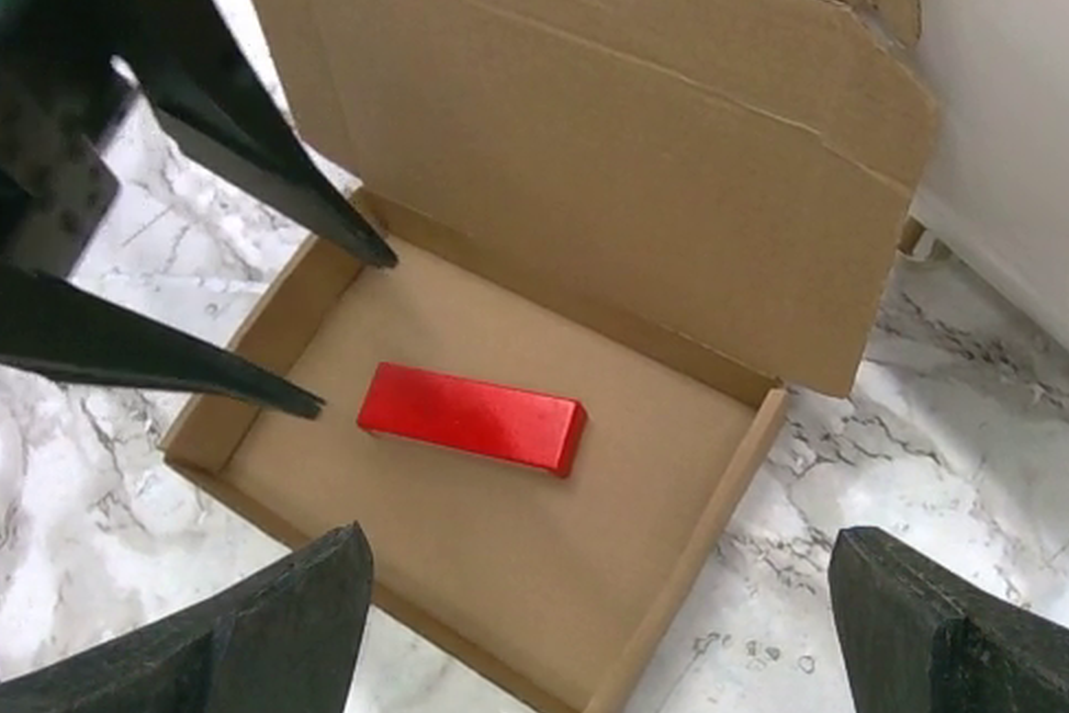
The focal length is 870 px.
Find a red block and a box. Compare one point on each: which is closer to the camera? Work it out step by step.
Red block: pixel (486, 420), depth ≈ 32.7 cm
Box: pixel (637, 152), depth ≈ 25.5 cm
Depths: 25.5 < 32.7
Answer: box
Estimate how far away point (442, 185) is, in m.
0.320
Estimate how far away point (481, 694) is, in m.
0.311
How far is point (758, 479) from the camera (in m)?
0.318
